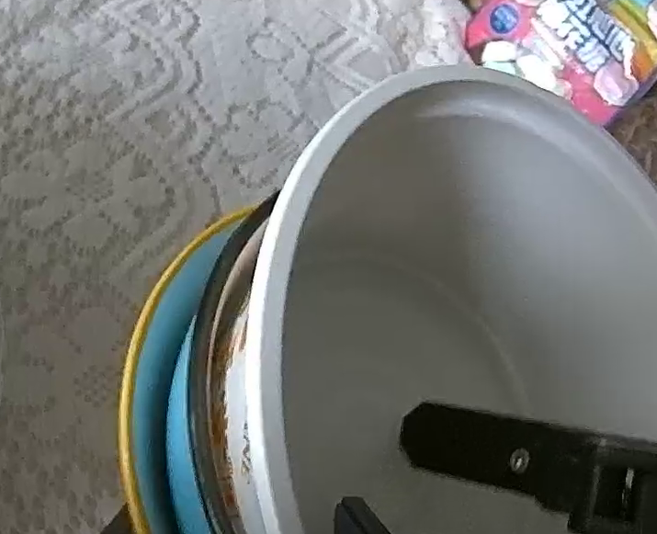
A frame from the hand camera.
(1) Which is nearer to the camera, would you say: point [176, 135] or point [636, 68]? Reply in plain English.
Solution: Point [176, 135], I think.
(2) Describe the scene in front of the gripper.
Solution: A large, round grey container fills much of the view, with several round dishes behind it, including a blue one with a yellow rim and a white one with brown marks. They sit on a pale patterned cloth, and a colorful bag is partly visible in the corner. Black gripper parts show at the lower right.
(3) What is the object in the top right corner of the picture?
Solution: A pink bag of marshmallows
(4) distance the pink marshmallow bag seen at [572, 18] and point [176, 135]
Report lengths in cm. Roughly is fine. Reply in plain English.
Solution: It's about 28 centimeters.
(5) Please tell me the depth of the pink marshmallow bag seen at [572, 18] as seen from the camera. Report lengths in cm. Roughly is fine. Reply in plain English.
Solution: Roughly 41 centimeters from the viewpoint.
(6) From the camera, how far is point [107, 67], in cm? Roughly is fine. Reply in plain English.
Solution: It's about 28 centimeters away.
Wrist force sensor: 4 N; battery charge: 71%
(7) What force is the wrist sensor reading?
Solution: The wrist force sensor reads 4 N.
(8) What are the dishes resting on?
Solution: A pale, lace-patterned tablecloth
